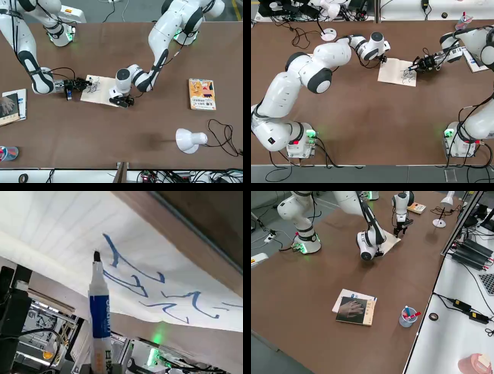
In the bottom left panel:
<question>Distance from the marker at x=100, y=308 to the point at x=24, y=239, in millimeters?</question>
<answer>Just about 97 mm.</answer>
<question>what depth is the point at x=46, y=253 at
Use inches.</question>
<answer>About 7.5 in from the camera.</answer>
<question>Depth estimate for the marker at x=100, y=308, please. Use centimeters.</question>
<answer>Estimated at 12.6 cm.</answer>
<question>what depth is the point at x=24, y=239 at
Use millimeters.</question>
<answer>It's 175 mm away.</answer>
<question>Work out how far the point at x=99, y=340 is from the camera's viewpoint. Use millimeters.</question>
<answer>I'd say 127 mm.</answer>
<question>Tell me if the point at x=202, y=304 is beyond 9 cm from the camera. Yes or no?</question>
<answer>yes</answer>
